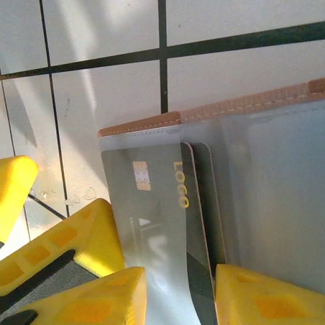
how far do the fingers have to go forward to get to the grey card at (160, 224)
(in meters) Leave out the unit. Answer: 0.017
